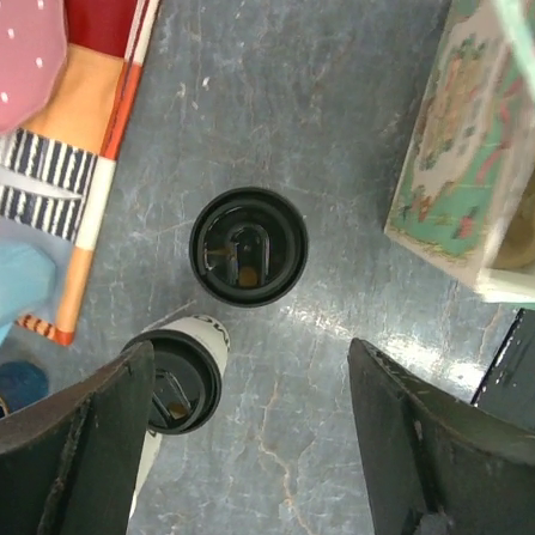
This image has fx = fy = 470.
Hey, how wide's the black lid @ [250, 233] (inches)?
~3.4 inches

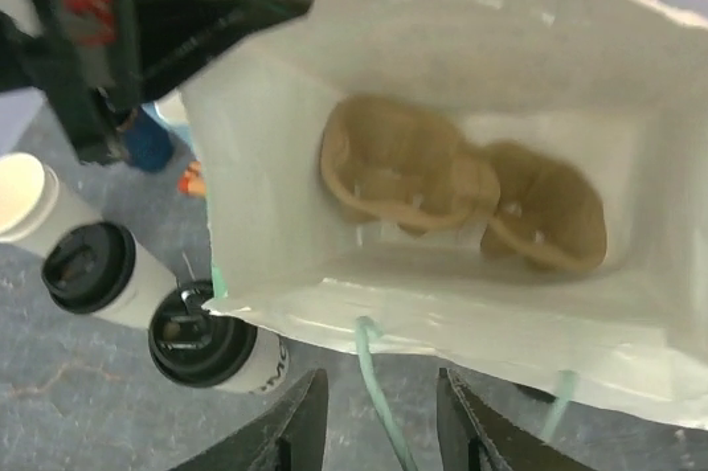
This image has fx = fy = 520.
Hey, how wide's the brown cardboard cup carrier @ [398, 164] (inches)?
~4.7 inches

